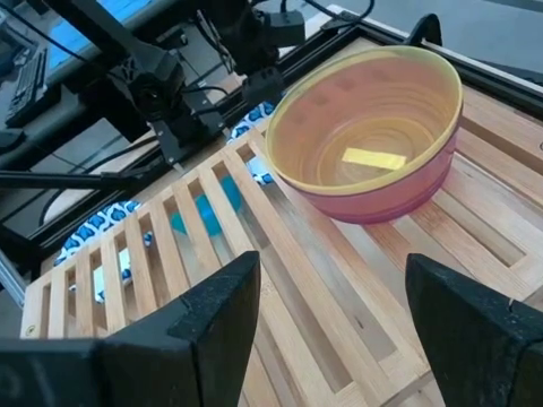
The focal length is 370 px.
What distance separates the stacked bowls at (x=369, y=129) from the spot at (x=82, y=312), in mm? around 291 millimetres
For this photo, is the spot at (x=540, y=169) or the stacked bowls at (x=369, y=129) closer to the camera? the spot at (x=540, y=169)
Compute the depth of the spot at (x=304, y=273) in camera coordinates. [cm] around 23.2 centimetres
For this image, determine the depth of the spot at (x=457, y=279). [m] around 0.081 metres
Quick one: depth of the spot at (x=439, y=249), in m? around 0.204 metres
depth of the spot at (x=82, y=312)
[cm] around 33.7 centimetres
